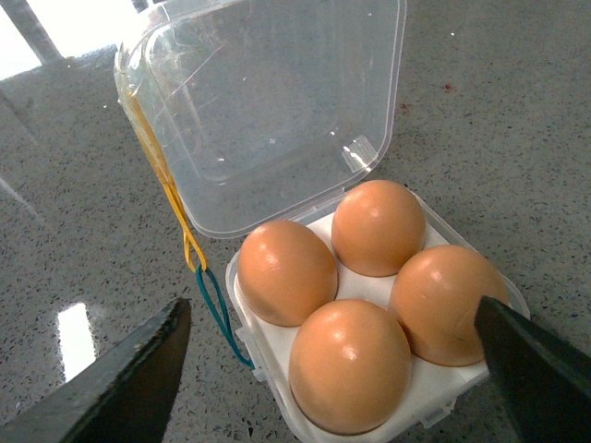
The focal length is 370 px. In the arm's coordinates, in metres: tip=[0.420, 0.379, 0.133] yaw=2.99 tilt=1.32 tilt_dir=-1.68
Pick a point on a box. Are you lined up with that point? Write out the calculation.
Box: pixel (419, 405)
Spot straight below the gripper: (329, 336)
Error right in the image: about 0.026 m
Error up in the image: about -0.011 m
Image right, in the arm's axes = (cos(yaw), sin(yaw)) = (cos(2.99), sin(2.99)) = (-0.989, 0.151)
Image up, in the arm's axes = (-sin(yaw), cos(yaw)) = (-0.151, -0.989)
Move = error right * image right + error up * image up = 0.026 * (-0.989, 0.151) + (-0.011) * (-0.151, -0.989) = (-0.024, 0.015) m
Target = tip + move = (0.420, 0.379) + (-0.024, 0.015) = (0.396, 0.394) m
Length of the move = sqrt((-0.024)^2 + 0.015^2) = 0.028 m
Lined up (within 0.02 m)? 0.028 >= 0.02, so no
